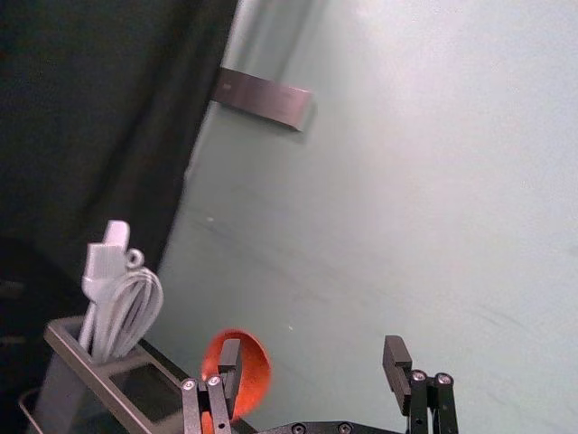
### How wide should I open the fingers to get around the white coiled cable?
Approximately 61 mm.

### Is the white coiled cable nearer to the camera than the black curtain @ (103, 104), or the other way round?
Looks like the white coiled cable.

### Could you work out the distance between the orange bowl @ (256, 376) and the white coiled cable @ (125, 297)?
I'd say 142 mm.

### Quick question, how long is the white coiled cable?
92 mm.

